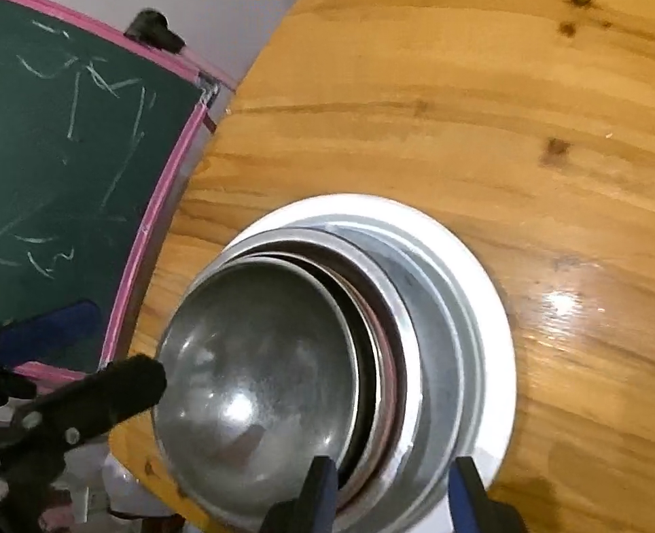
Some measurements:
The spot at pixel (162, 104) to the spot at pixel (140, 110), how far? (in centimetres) 3.6
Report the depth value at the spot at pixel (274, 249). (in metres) 0.195
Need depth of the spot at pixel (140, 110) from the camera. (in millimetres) 565
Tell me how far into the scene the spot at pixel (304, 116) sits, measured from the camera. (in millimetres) 325
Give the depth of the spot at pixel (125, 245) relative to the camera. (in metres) 0.582
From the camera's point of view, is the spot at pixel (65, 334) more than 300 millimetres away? no
